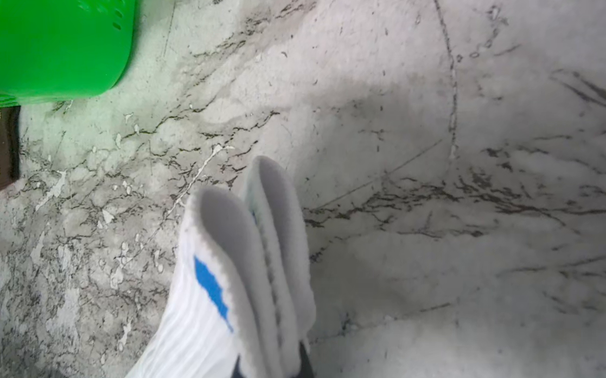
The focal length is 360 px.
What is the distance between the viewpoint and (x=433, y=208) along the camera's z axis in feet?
0.46

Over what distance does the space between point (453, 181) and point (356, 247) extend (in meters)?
0.04

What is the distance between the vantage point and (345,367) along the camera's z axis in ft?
0.51

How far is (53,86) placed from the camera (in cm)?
19.0

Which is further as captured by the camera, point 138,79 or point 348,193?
point 138,79

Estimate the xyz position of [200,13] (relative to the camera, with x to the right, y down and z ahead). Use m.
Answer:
(-0.060, -0.095, 0.200)

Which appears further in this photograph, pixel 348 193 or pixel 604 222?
pixel 348 193

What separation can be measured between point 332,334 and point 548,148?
0.10 m

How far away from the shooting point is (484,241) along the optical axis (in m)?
0.13

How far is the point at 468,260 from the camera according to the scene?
0.14m

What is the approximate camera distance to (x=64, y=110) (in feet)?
0.86

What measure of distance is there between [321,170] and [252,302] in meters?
0.09

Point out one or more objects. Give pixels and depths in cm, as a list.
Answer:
- basket (48, 29): 16.5 cm

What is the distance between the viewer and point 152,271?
0.21 m

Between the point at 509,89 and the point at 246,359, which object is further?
the point at 509,89

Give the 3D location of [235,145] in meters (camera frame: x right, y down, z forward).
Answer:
(-0.036, -0.021, 0.185)

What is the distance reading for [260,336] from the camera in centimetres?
8.1
